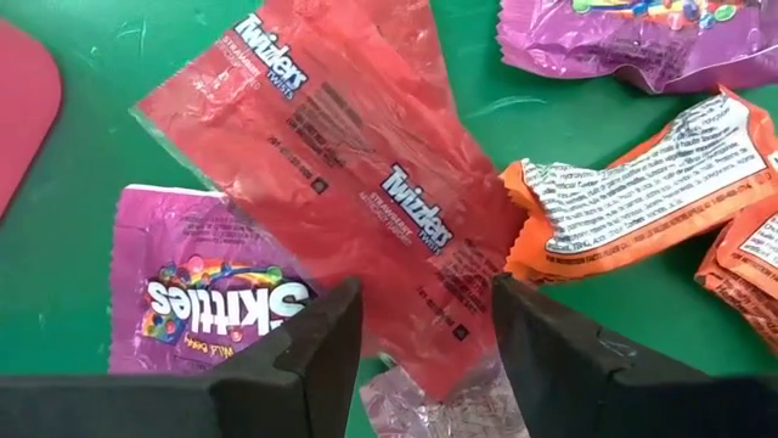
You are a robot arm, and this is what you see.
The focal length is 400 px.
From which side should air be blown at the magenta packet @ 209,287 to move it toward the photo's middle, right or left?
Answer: Left.
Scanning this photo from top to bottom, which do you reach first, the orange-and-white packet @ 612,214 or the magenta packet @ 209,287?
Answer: The orange-and-white packet.
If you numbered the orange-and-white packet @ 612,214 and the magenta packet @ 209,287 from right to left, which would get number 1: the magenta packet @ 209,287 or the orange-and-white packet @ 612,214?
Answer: The orange-and-white packet.
